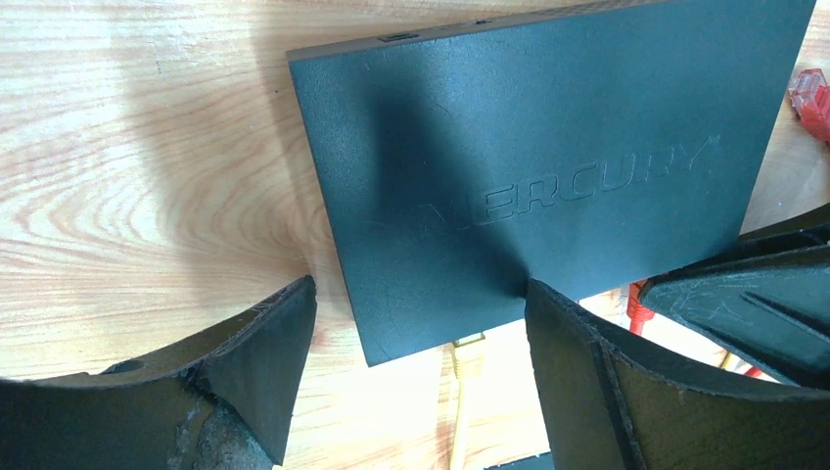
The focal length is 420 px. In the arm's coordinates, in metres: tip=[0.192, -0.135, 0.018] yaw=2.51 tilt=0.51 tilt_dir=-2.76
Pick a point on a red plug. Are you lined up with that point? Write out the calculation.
Red plug: pixel (807, 85)
Going straight down, the gripper lands at: (418, 288)
Error right in the picture ≈ 0.175 m
Error up in the picture ≈ 0.064 m
Picture right, in the arm's axes = (cos(yaw), sin(yaw)) = (cos(2.51), sin(2.51)) = (-0.807, 0.590)
Picture up, in the arm's axes = (-sin(yaw), cos(yaw)) = (-0.590, -0.807)
Move = error right × picture right + error up × picture up = 0.175 × (-0.807, 0.590) + 0.064 × (-0.590, -0.807) = (-0.179, 0.052) m
New position = tip + move = (0.192, -0.135) + (-0.179, 0.052) = (0.013, -0.083) m
Distance to move = √((-0.179)² + 0.052²) = 0.186 m
Lined up (within 0.02 m)? 0.186 ≥ 0.02, so no
